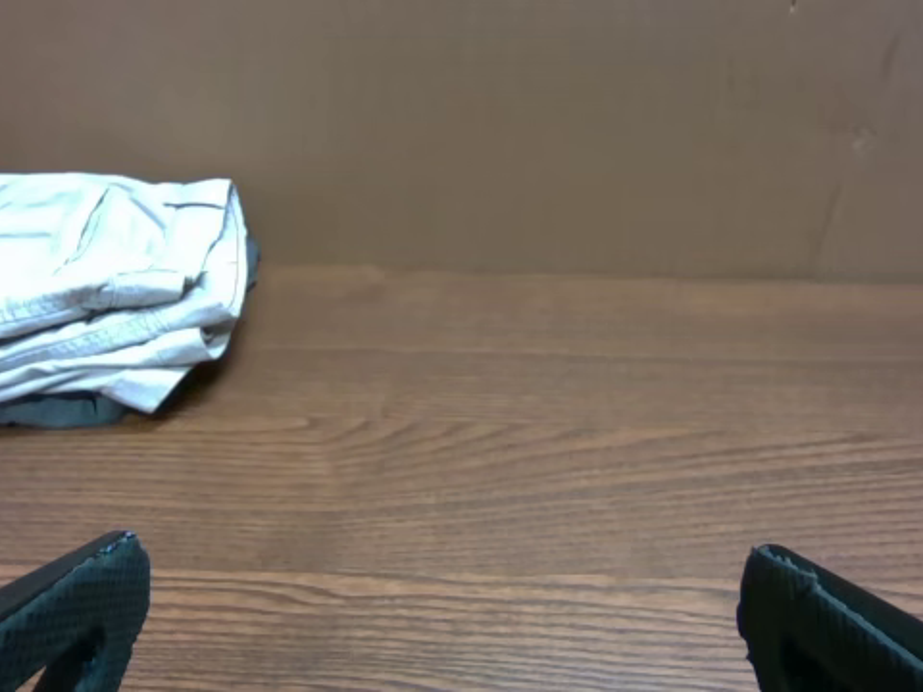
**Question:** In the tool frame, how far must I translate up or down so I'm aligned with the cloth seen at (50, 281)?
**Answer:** down by 6.0 centimetres

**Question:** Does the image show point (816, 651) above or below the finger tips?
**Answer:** below

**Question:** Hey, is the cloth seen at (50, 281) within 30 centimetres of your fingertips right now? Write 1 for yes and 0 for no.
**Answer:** 0

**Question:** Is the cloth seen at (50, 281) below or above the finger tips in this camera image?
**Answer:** above

